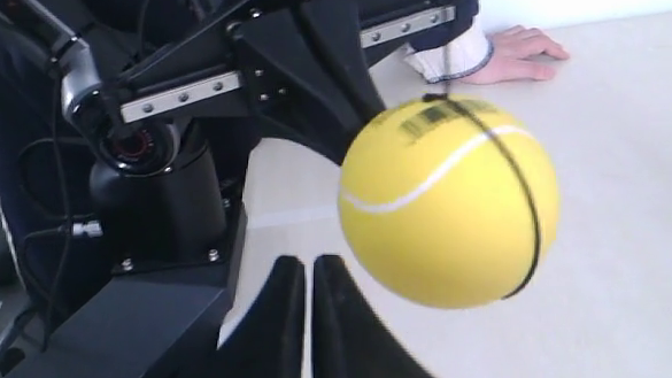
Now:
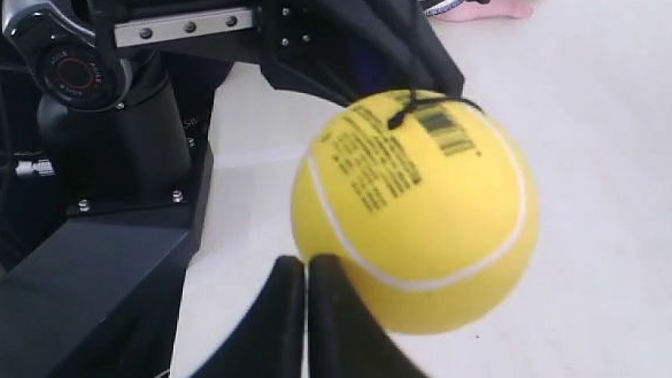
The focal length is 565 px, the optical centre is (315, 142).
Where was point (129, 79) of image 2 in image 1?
[177, 145]
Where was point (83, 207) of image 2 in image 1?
[126, 266]
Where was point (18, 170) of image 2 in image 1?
[73, 232]
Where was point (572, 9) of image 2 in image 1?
[595, 70]
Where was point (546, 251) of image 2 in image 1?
[572, 310]
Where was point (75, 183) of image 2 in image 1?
[120, 243]
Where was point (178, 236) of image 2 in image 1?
[214, 294]
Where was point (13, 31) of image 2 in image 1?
[74, 110]
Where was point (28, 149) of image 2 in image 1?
[80, 212]
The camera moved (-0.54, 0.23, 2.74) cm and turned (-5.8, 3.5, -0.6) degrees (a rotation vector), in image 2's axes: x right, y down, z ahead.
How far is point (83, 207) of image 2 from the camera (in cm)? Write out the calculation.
Same point in image 1: (126, 266)
Lens distortion: small
Corrected for the turn = (126, 266) rotated by (5.8, -3.5, 0.6) degrees = (89, 207)
Disparity in x = 89 - 83 = 6 px, too small to triangulate
Depth ~ 44.1 cm
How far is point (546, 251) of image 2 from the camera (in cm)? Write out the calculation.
Same point in image 1: (572, 310)
Lens distortion: small
Corrected for the turn = (572, 310) rotated by (5.8, -3.5, 0.6) degrees = (524, 248)
Disparity in x = 524 - 546 = -22 px
Pixels from centre = 524 - 315 = 209 px
Depth = (focal length * move right - pixels from centre * move ahead) / disparity = (565 * (-0.54) - 209 * 2.74) / (-22) = (-305.1 - 572.66) / (-22) = -877.76 / (-22) = 39.9 cm
